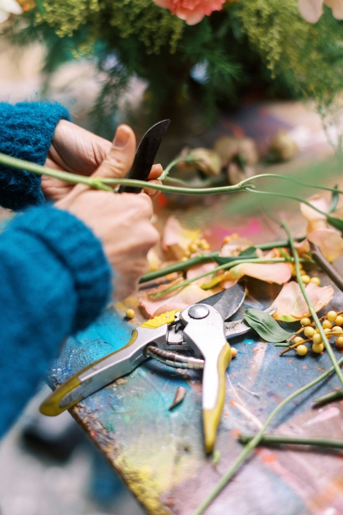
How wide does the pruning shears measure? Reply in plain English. I'd say 4 inches.
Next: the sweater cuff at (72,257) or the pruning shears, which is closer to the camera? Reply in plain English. the sweater cuff
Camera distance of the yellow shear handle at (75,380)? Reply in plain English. It's about 16 inches away.
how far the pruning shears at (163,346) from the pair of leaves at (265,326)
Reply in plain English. approx 3 inches
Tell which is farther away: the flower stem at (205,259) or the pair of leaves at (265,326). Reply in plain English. The flower stem.
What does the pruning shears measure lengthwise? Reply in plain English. Roughly 8 inches at its longest.
